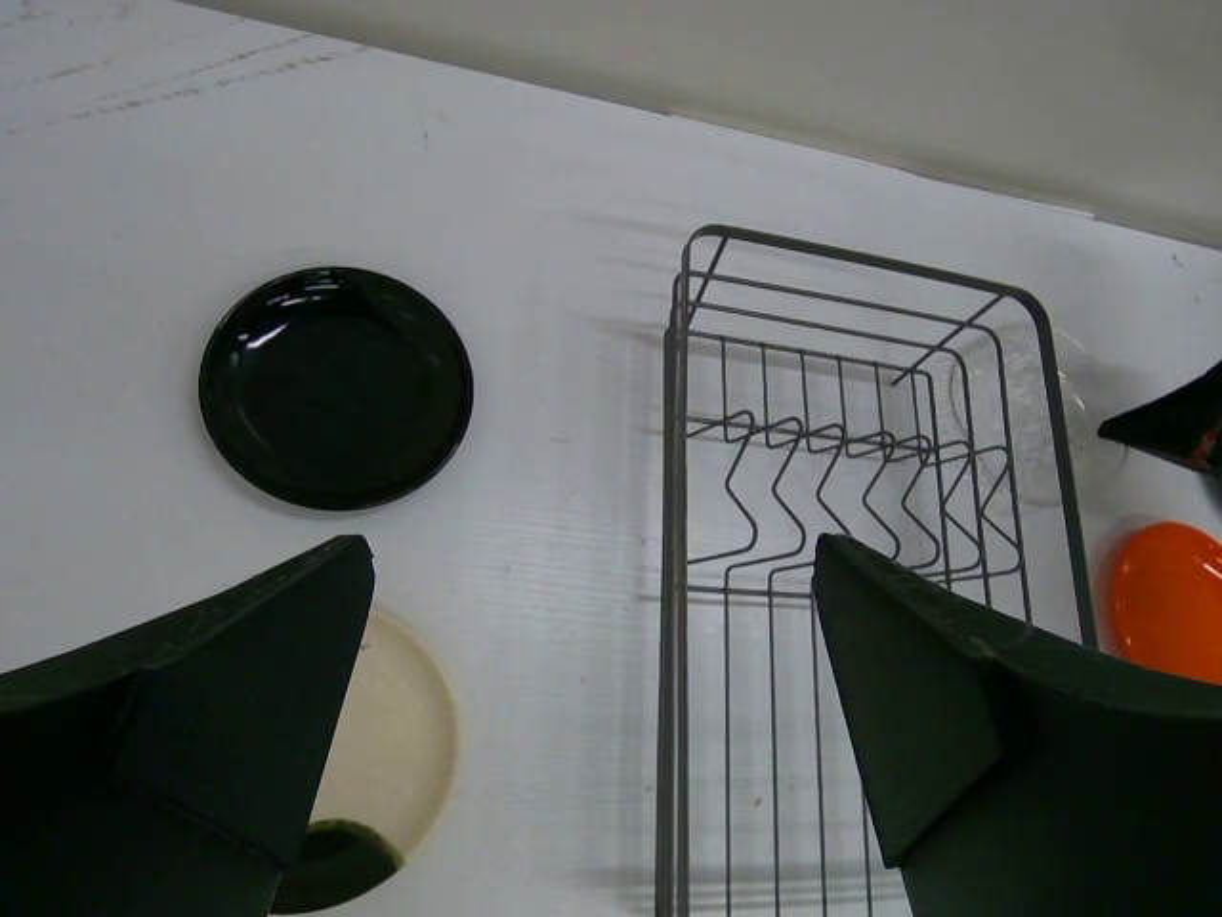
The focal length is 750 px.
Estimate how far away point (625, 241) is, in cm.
53.1
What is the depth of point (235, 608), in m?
0.102
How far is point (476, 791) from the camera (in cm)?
41.0
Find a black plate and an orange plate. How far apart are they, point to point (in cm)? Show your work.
Black plate: at (337, 386), depth ≈ 44.1 cm
Orange plate: at (1169, 568), depth ≈ 58.8 cm
Difference across the image ≈ 61.9 cm
Depth difference = 58.8 − 44.1 = 14.7 cm
Straight-line distance = √(difference across the image² + depth difference²) = √(61.9² + 14.7²) = 63.6 cm
